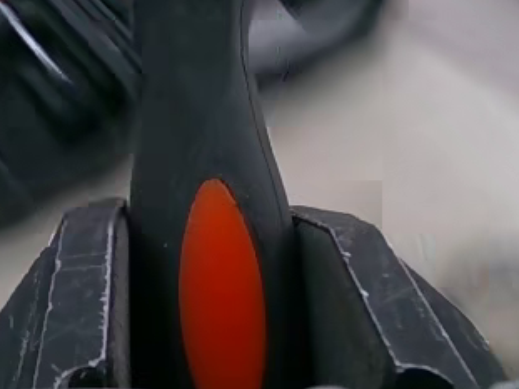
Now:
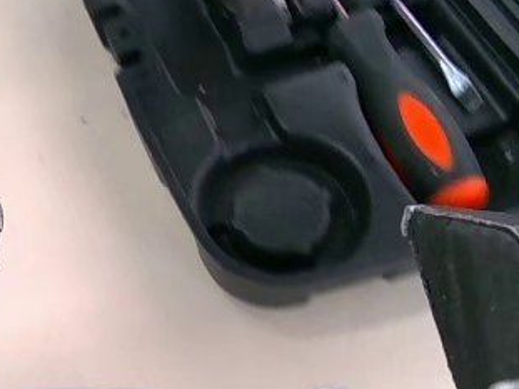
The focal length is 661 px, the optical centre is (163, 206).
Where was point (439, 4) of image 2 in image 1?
[51, 27]
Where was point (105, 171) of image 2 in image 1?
out of view
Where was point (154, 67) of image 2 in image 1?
out of view
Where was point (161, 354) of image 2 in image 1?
out of view
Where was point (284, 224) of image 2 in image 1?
out of view
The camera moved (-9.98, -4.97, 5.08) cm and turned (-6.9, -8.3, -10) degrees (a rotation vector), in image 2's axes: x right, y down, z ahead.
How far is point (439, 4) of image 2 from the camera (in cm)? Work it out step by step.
Same point in image 1: (51, 27)
Lens distortion: small
With the camera's turn undone = (51, 27) rotated by (6.9, 8.3, 10) degrees = (186, -68)
Shift in x = 186 - 439 = -253 px
Pixels from centre = 186 - 163 = 23 px
Depth = (focal length * move right - pixels from centre * move ahead) / shift = (661 * (-9.98) - 23 * 5.08) / (-253) = (-6596.78 - 116.84) / (-253) = -6713.62 / (-253) = 26.5 cm
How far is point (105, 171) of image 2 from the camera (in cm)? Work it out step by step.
Same point in image 1: out of view, so can't triangulate
Estimated depth: about 25.9 cm
